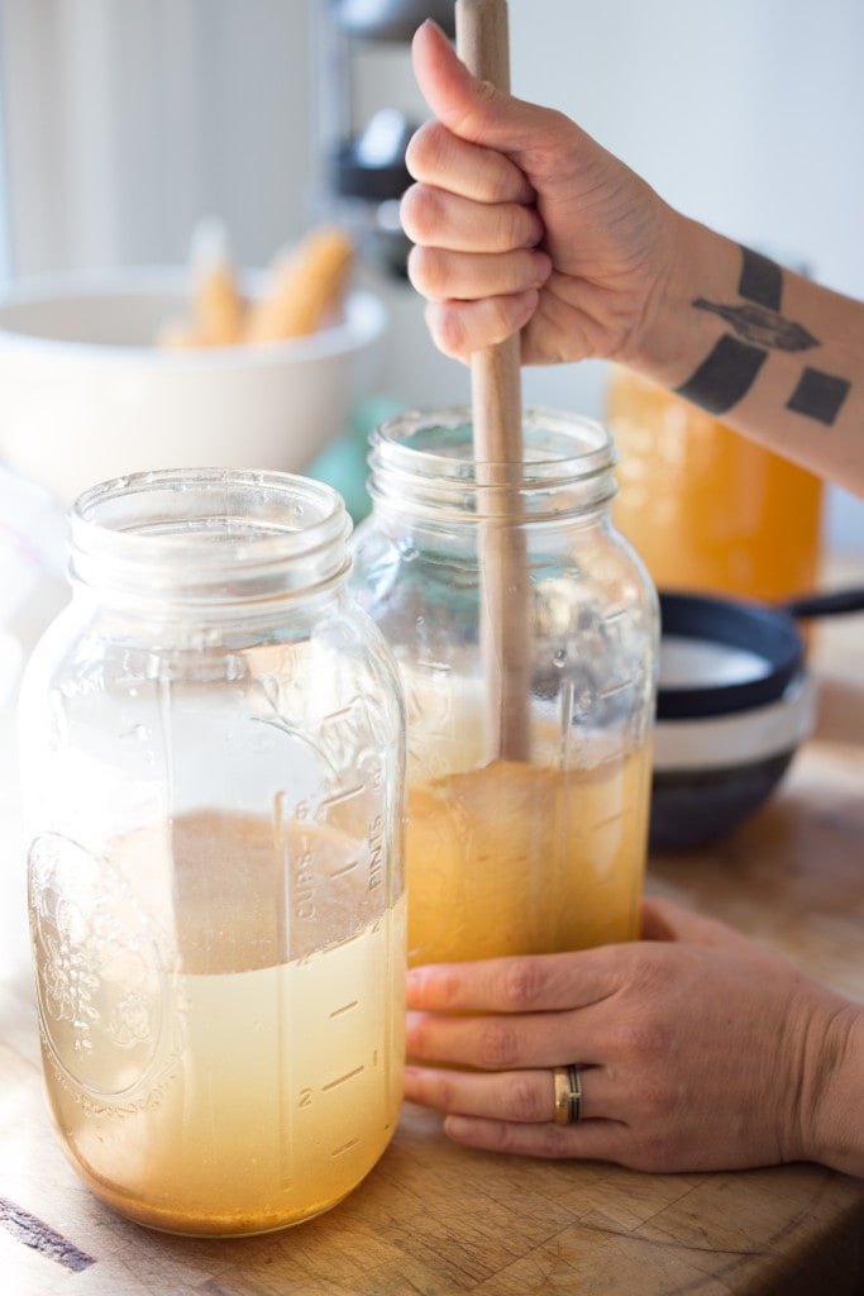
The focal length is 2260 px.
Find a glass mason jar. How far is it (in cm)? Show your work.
Pixel: (216, 853)
Edge pixels: (206, 475), (227, 1232)
Span in the image = sqrt((227 - 206)^2 + (1232 - 475)^2) = 757 px
Actual span: about 23.2 cm
Distance from the camera = focal length * actual span / span in the image = 2260 * 23.2 / 757 = 69.3 cm
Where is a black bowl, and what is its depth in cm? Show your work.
Pixel: (721, 714)
Edge pixels: (696, 847), (745, 603)
Span in the image = sqrt((745 - 696)^2 + (847 - 603)^2) = 249 px
Actual span: about 10.9 cm
Distance from the camera = focal length * actual span / span in the image = 2260 * 10.9 / 249 = 98.9 cm
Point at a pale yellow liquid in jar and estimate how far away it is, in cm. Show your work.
Pixel: (242, 1051)
Edge pixels: (187, 1230), (309, 825)
Span in the image = sqrt((309 - 187)^2 + (1230 - 825)^2) = 423 px
Actual span: about 13.0 cm
Distance from the camera = focal length * actual span / span in the image = 2260 * 13.0 / 423 = 69.5 cm
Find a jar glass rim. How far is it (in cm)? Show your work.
Pixel: (209, 535)
Edge pixels: (71, 535), (348, 533)
Span in the image = sqrt((348 - 71)^2 + (535 - 533)^2) = 277 px
Actual span: about 8.4 cm
Distance from the camera = focal length * actual span / span in the image = 2260 * 8.4 / 277 = 68.5 cm
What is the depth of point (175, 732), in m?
0.679
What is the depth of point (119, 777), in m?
0.683
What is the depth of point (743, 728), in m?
0.976
